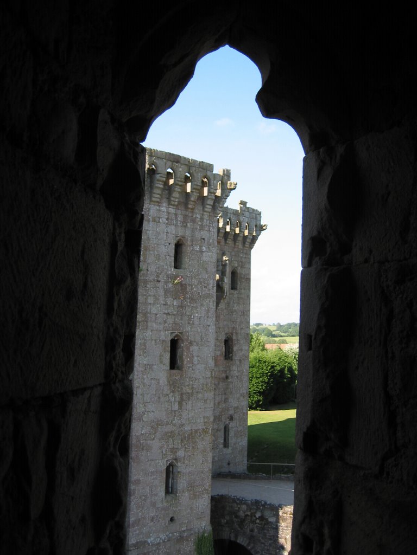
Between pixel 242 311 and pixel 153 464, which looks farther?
pixel 242 311

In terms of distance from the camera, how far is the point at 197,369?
50.8 ft

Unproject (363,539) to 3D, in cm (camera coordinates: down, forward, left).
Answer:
(99, 212, -58)

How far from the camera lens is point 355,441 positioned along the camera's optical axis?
7.26 feet

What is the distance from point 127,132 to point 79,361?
0.99 meters

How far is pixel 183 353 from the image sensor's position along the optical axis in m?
15.2

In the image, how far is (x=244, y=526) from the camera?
16.2 m

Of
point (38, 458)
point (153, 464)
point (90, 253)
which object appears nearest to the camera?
point (38, 458)

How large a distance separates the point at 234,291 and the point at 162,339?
7711 millimetres

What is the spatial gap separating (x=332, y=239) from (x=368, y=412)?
2.39 feet

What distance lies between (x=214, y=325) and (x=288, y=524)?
5785 millimetres

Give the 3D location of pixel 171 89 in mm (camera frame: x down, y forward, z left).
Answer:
(-865, 2582, 168)

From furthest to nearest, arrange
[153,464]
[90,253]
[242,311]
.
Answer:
1. [242,311]
2. [153,464]
3. [90,253]

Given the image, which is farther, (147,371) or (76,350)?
(147,371)

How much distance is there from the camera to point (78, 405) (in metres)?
1.87

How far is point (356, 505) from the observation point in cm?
218

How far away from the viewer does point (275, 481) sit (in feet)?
62.1

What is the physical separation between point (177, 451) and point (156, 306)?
3.84 meters

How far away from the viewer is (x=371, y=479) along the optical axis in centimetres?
214

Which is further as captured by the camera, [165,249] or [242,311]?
[242,311]

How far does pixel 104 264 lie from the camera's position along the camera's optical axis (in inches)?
82.5

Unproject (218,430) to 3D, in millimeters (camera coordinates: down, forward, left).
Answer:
(5595, 20547, -366)

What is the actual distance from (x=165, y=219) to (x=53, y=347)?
13.6 meters
